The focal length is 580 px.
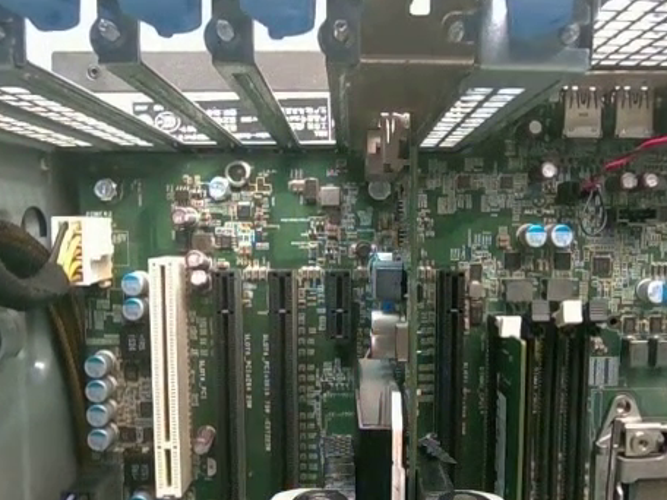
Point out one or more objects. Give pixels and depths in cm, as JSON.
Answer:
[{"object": "motherboard", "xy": [268, 211], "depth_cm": 21.4}, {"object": "gpu", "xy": [379, 490], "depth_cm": 11.9}]

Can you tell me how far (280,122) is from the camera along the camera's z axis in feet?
0.546

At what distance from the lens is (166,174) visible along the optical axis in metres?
0.214

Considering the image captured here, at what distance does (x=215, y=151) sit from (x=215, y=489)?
4.98 inches

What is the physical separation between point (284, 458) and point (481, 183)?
126mm

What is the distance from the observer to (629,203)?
208 mm

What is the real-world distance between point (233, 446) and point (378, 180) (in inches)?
4.42

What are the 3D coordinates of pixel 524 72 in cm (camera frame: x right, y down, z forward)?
(3.5, -3.3, 10.6)

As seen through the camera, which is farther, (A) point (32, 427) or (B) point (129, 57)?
(A) point (32, 427)

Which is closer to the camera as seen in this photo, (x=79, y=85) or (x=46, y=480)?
(x=79, y=85)

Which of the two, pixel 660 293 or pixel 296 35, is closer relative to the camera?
pixel 296 35

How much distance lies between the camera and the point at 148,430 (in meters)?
0.215

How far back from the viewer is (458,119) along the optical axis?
0.495 ft

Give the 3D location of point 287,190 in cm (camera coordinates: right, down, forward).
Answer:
(-1.7, -2.2, 21.3)

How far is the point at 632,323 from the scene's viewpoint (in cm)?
21.0

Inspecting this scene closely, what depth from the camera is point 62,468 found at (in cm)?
20.8

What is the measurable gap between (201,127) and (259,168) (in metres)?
0.040

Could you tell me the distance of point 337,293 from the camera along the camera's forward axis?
0.689 feet
